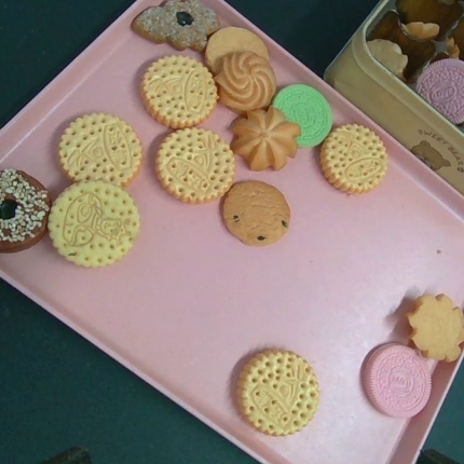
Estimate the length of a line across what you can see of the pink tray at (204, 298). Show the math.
Actual span: about 30.7 cm
Opposite edges: (43, 89), (450, 381)
Span in pixels = sqrt((450 - 43)^2 + (381 - 89)^2) = 501 px
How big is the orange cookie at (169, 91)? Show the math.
Actual span: about 4.6 cm
Opposite edges: (141, 91), (216, 91)
Span in pixels = 216 - 141 = 75 px
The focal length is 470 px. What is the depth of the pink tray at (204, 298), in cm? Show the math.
Depth = focal length * actual span / span in pixels = 470 * 30.7 / 501 = 28.8 cm
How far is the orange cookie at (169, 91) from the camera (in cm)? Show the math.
Depth = focal length * actual span / span in pixels = 470 * 4.6 / 75 = 28.8 cm
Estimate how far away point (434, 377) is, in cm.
30.6
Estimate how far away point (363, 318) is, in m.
0.303
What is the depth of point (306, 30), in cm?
34.3
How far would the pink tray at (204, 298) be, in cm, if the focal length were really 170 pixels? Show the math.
Depth = focal length * actual span / span in pixels = 170 * 30.7 / 501 = 10.4 cm
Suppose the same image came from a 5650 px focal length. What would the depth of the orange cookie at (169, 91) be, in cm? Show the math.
Depth = focal length * actual span / span in pixels = 5650 * 4.6 / 75 = 346.5 cm
